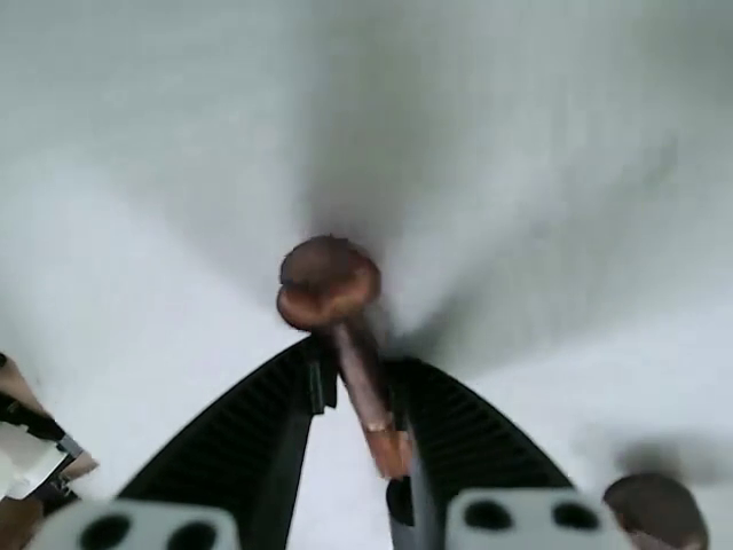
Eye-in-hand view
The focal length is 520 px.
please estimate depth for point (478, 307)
12.0 cm
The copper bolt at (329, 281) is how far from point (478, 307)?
3.5 cm
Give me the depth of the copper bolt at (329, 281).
11.5 cm
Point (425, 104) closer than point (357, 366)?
Yes
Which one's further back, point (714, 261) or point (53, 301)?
Point (53, 301)
